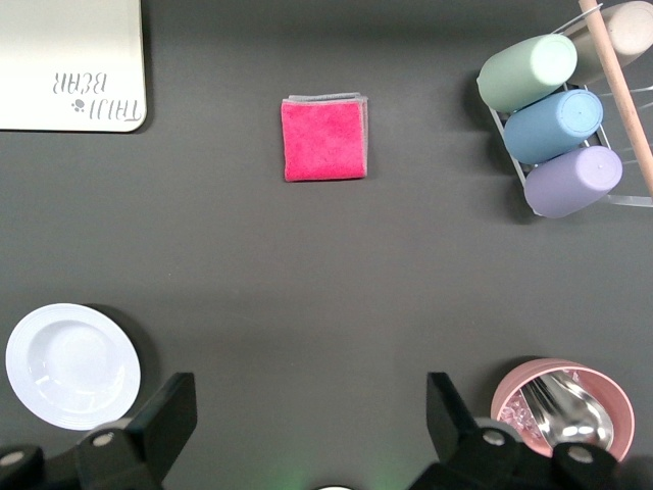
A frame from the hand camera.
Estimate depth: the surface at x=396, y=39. 56.2 centimeters.
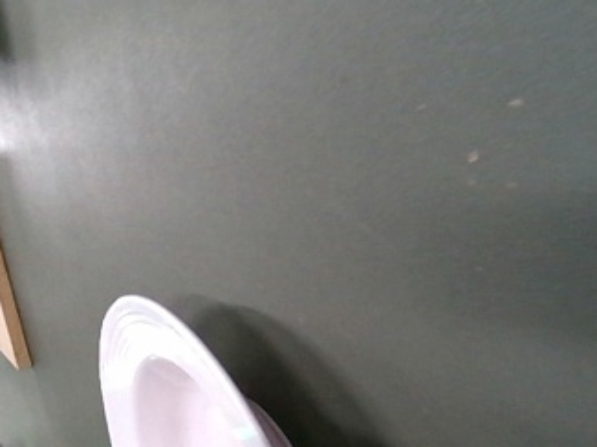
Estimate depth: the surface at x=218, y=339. 31.8 centimeters.
